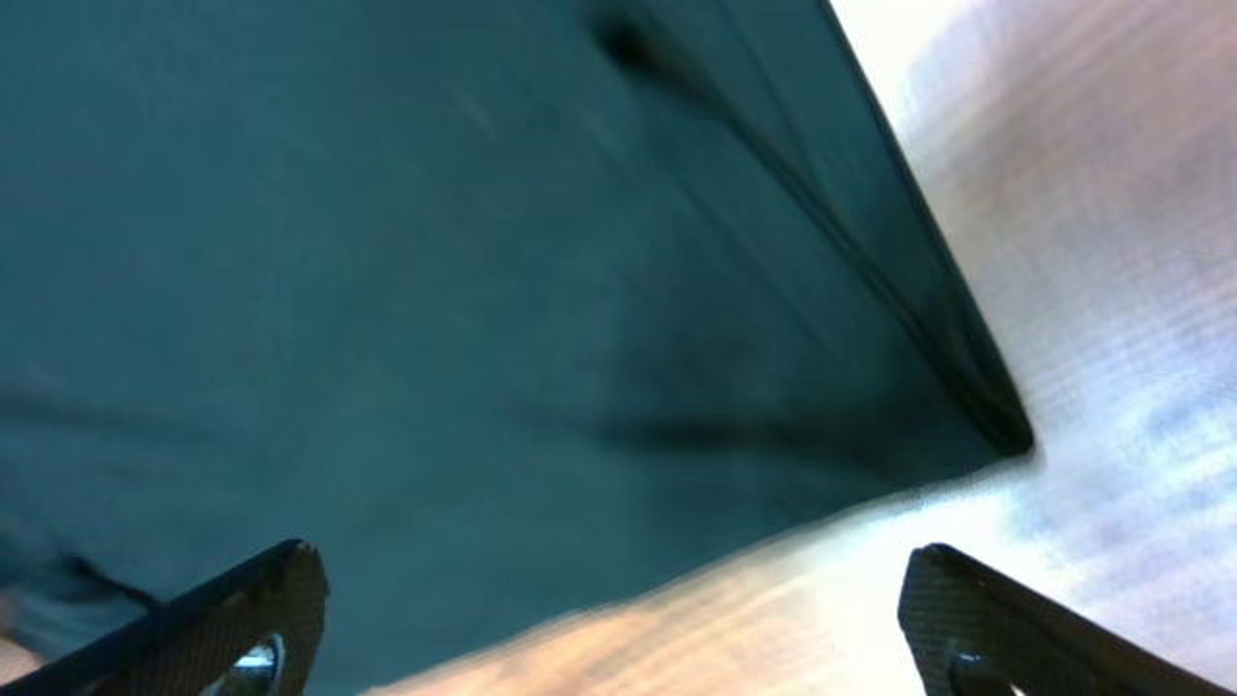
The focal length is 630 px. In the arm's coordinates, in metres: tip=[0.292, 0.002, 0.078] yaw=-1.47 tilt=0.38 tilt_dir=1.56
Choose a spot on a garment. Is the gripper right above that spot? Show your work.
Garment: pixel (449, 319)
Going straight down, the gripper lands at: (732, 362)
Gap right in the image ≈ -0.092 m
Gap up in the image ≈ -0.001 m
Image right, in the arm's axes = (cos(yaw), sin(yaw)) = (cos(-1.47), sin(-1.47)) = (0.101, -0.995)
Image up, in the arm's axes = (-sin(yaw), cos(yaw)) = (0.995, 0.101)
Move = gap right × image right + gap up × image up = -0.092 × (0.101, -0.995) + (-0.001) × (0.995, 0.101) = (-0.010, 0.091) m
New position = tip + move = (0.292, 0.002) + (-0.010, 0.091) = (0.282, 0.093) m
Length of the move = √((-0.010)² + 0.091²) = 0.092 m
Lined up (within 0.02 m)? 0.092 ≥ 0.02, so no
